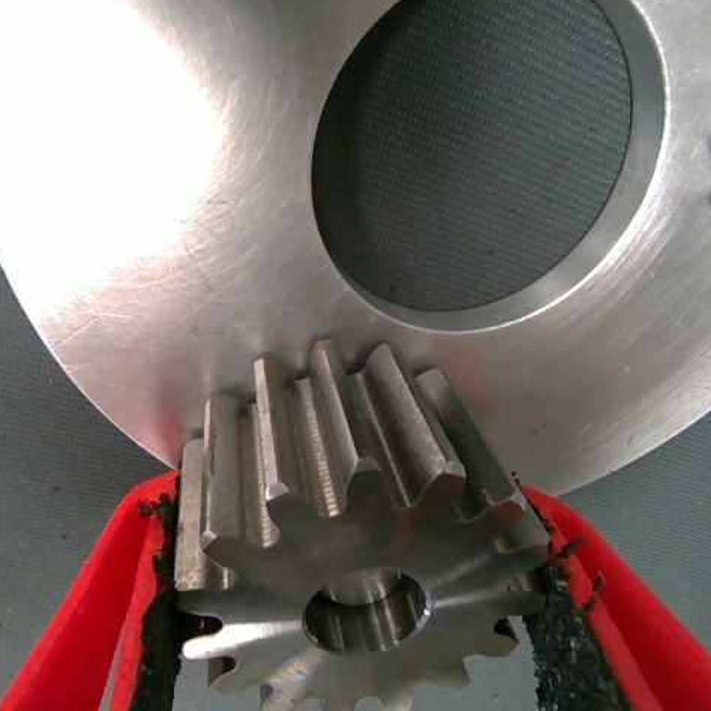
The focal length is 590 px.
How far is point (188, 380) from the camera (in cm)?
9.3
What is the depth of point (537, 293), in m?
0.10
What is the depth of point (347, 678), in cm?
8.0
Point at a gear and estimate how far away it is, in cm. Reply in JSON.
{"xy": [357, 560], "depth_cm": 7.0}
